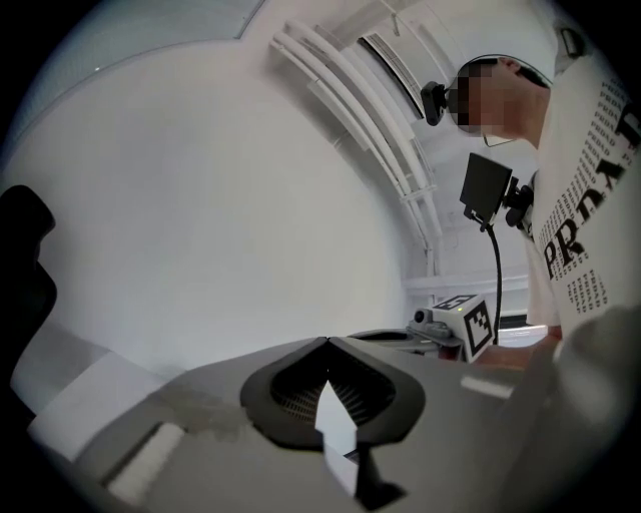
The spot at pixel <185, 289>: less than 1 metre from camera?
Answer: Yes
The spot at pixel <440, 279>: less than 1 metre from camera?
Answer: No
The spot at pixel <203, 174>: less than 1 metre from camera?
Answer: Yes
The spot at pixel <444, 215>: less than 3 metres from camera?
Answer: Yes
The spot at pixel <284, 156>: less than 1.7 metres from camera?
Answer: Yes
